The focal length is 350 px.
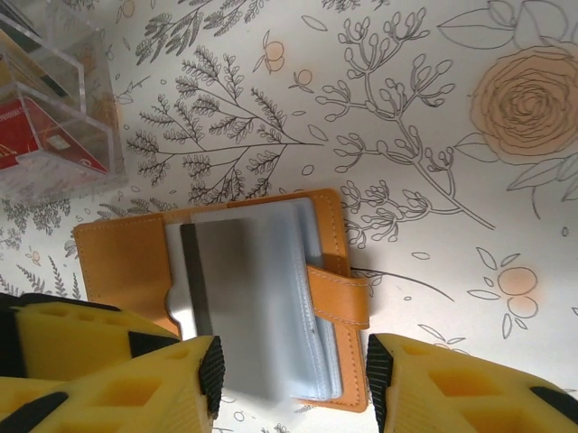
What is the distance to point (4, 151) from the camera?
0.187 m

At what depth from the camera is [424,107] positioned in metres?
0.139

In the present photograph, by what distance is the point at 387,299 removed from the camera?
154 mm

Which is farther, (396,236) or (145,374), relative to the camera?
(396,236)

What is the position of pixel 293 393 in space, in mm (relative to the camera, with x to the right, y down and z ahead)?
(1, 84, 167)

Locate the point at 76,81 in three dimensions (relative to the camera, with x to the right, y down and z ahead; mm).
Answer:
(-120, -75, 194)

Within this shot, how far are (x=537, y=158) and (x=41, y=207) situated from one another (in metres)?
0.297

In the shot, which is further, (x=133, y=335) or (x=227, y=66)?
(x=227, y=66)

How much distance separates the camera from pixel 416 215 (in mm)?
145

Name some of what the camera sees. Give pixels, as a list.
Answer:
- clear box [54, 108]

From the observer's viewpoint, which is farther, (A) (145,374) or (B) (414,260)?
(B) (414,260)

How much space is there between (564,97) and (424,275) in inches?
3.17

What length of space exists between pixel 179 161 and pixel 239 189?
0.042 metres

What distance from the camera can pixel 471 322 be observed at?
0.461ft

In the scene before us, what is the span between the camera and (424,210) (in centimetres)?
14.4

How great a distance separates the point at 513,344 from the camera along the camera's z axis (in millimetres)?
135

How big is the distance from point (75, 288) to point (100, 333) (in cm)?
13.5

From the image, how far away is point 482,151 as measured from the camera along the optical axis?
0.133 meters
